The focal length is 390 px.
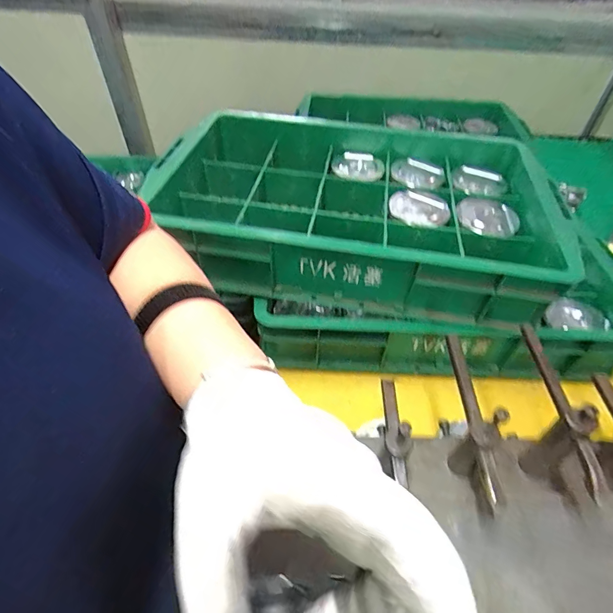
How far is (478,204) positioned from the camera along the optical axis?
0.549m

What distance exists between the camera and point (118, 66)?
113.4cm

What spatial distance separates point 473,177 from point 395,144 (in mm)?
133

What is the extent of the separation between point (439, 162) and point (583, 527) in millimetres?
514

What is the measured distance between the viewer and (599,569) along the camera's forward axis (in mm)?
272

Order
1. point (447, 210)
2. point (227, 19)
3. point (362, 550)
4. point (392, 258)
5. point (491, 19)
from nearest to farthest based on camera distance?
point (362, 550) → point (392, 258) → point (447, 210) → point (491, 19) → point (227, 19)

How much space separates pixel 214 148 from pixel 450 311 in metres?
0.430

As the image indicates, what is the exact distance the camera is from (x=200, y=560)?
147mm

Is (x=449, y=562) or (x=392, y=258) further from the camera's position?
(x=392, y=258)

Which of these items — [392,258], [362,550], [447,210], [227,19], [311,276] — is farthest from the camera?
[227,19]

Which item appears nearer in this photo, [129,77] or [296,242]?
[296,242]

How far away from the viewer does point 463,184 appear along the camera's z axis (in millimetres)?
599

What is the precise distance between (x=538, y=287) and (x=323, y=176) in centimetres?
33.2

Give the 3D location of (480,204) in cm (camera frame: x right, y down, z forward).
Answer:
(24.5, -14.4, 55.0)

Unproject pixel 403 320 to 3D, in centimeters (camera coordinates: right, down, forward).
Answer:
(11.8, 1.7, 47.6)

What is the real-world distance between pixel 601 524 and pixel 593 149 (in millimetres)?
1147

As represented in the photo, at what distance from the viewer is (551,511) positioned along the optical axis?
29.8cm

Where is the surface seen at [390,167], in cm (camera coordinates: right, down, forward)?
(13.4, -22.2, 62.4)

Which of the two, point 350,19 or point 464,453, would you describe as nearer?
point 464,453

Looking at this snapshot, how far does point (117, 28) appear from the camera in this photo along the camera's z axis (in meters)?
1.093

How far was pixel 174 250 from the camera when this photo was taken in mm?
314

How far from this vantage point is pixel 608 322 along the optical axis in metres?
0.529

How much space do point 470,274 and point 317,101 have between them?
2.540 feet
